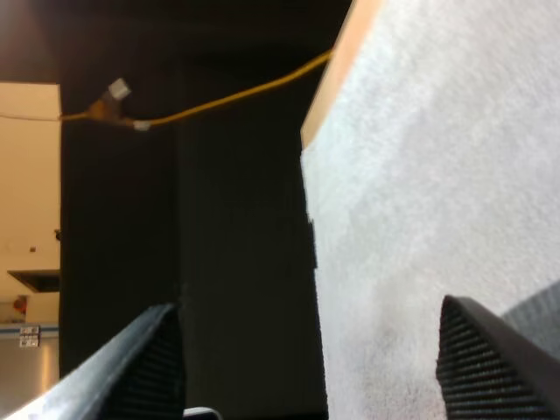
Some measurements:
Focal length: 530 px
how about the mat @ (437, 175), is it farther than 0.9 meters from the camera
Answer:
No
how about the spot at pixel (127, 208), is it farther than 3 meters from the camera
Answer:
No
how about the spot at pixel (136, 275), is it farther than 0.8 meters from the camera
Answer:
Yes
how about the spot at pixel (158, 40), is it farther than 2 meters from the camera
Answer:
No
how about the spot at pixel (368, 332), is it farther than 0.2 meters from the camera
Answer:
Yes
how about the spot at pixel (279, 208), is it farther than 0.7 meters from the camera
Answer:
Yes
